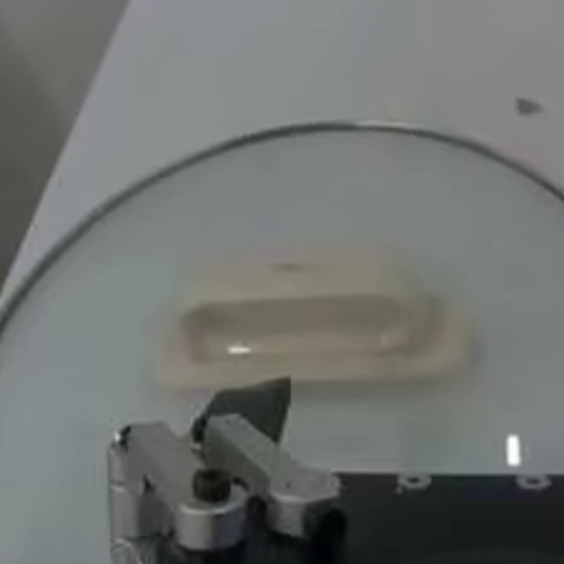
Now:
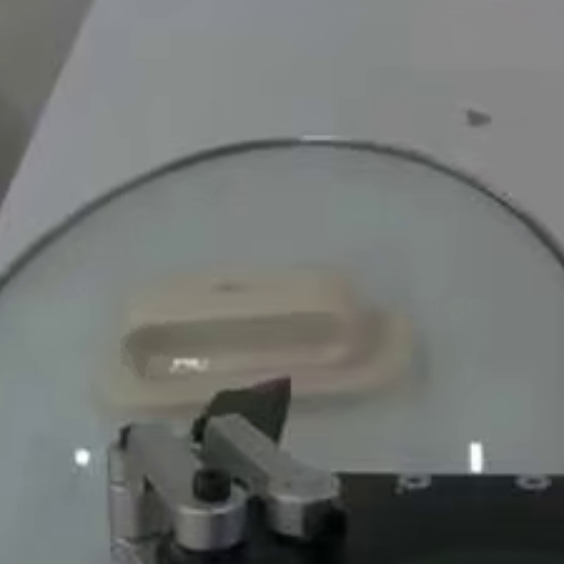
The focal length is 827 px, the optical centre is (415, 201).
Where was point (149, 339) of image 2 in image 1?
[205, 319]
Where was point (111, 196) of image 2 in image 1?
[159, 178]
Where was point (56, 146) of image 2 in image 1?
[103, 128]
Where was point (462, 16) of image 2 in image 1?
[510, 5]
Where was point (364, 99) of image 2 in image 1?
[413, 86]
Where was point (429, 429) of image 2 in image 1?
[483, 416]
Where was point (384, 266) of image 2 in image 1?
[436, 254]
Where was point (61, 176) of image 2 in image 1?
[108, 158]
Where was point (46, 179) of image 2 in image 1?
[93, 160]
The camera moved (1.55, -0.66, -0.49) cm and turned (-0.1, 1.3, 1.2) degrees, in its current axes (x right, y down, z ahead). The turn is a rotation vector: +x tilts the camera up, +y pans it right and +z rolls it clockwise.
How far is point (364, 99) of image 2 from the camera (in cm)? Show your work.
Same point in image 1: (413, 86)
Lens distortion: small
With the camera's turn undone = (413, 86) rotated by (0.1, -1.3, -1.2) degrees = (392, 85)
Disparity in x = 392 - 364 = 28 px
Pixels from centre = 392 - 415 = -23 px
Depth = (focal length · move right - pixels from centre · move ahead) / disparity = (827 · 1.55 - (-23) · (-0.49)) / 28 = (1281.85 - 11.27) / 28 = 1270.58 / 28 = 45.4 cm
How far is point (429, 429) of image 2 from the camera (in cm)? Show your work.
Same point in image 1: (483, 416)
Lens distortion: small
With the camera's turn undone = (483, 416) rotated by (0.1, -1.3, -1.2) degrees = (469, 413)
Disparity in x = 469 - 429 = 40 px
Pixels from centre = 469 - 415 = 54 px
Depth = (focal length · move right - pixels from centre · move ahead) / disparity = (827 · 1.55 - 54 · (-0.49)) / 40 = (1281.85 - (-26.46)) / 40 = 1308.31 / 40 = 32.7 cm
